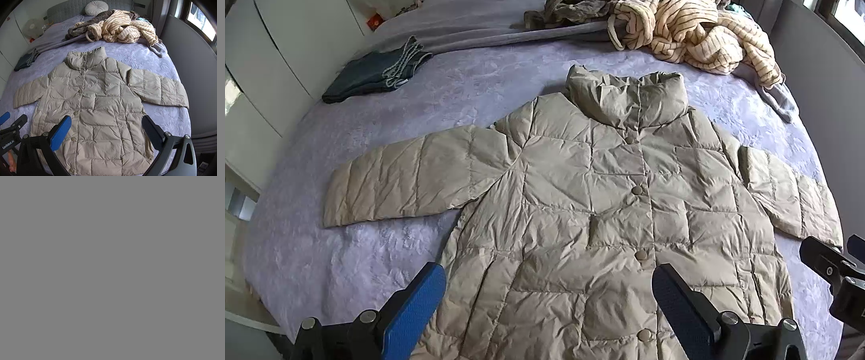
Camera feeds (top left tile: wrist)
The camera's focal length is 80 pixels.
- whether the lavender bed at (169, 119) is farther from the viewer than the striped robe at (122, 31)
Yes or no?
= no
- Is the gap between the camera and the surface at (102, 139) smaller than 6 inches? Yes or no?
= no
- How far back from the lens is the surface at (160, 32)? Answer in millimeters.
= 883
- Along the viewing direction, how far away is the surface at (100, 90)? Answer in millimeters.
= 311
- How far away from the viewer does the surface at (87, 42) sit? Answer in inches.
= 20.9
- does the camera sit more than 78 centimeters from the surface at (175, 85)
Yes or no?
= no
